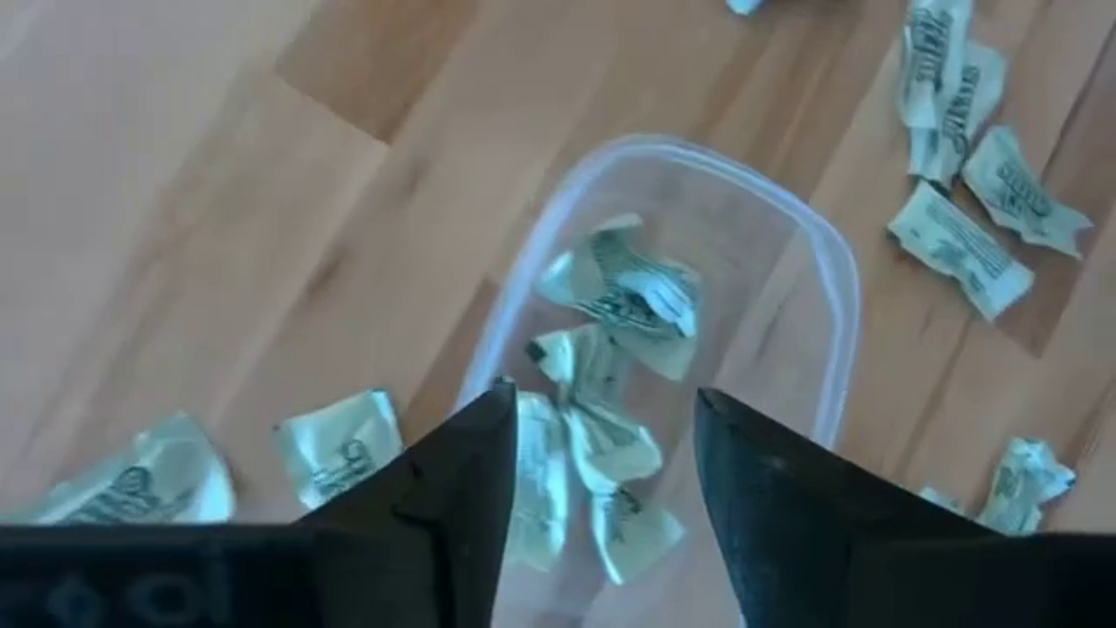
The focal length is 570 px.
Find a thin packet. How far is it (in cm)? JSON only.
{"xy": [939, 234], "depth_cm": 21.5}
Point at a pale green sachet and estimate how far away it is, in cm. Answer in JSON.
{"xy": [339, 443], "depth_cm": 16.6}
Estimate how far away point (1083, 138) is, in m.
0.240
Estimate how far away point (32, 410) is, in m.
0.148
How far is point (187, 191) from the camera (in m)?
0.156
